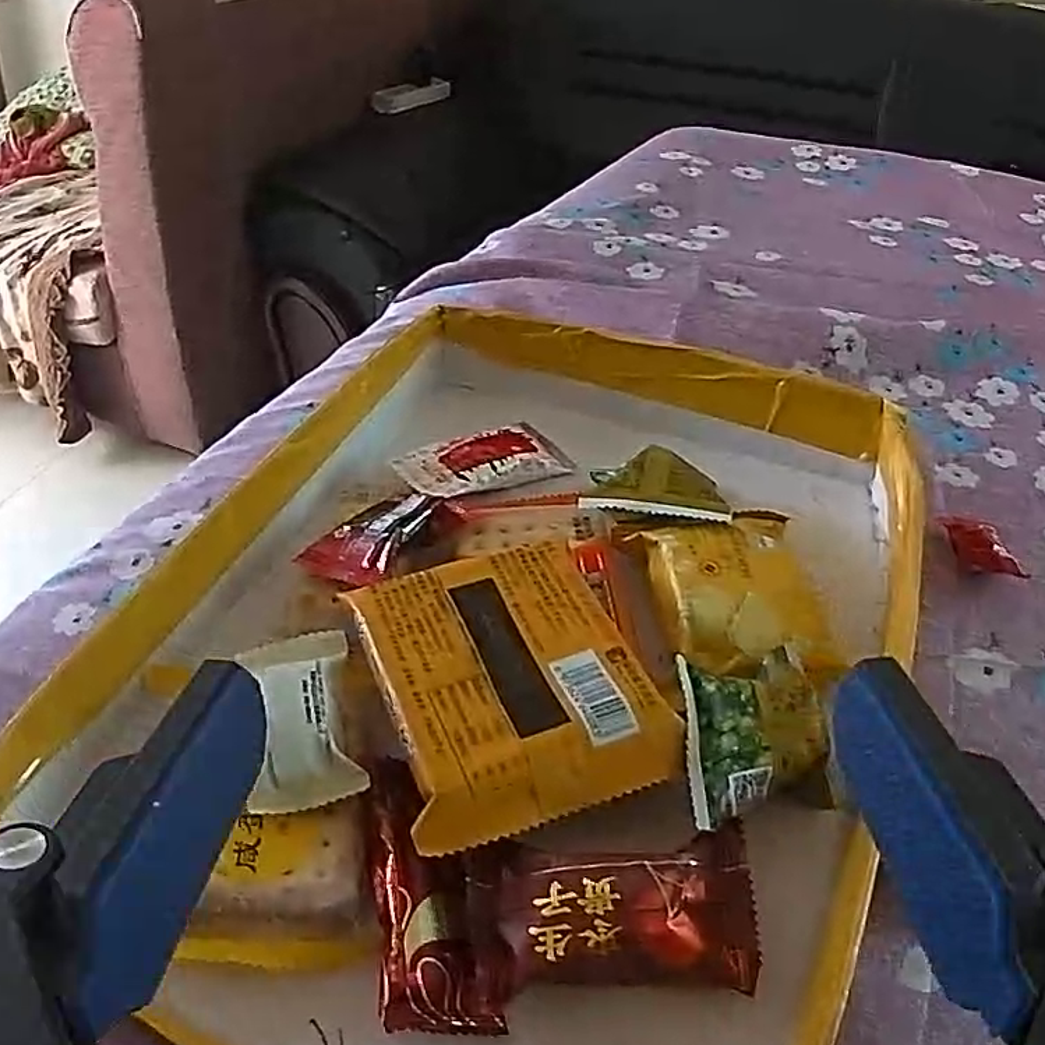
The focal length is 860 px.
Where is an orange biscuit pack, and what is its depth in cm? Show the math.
Position in the image: (514, 673)
Endpoints: (395, 724), (632, 654)
Span in pixels = √((632 - 395)² + (724 - 654)²) = 247 px
Actual span ≈ 6.9 cm
Depth = focal length · actual span / span in pixels = 860 · 6.9 / 247 = 24.0 cm
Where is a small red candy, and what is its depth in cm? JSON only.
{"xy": [978, 549], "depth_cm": 30.7}
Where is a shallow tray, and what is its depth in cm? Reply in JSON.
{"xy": [899, 529], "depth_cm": 29.3}
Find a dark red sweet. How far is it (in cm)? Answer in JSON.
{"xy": [624, 918], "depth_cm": 18.4}
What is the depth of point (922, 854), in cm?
7.7
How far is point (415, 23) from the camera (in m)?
1.60
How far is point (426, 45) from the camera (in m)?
1.66
